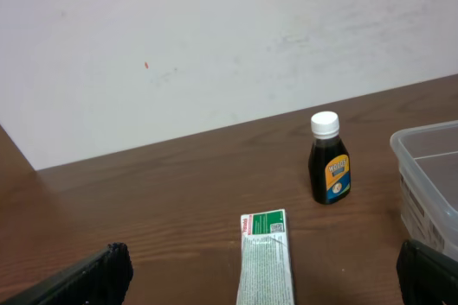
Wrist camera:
Is the width of the small dark bottle above 10 cm?
no

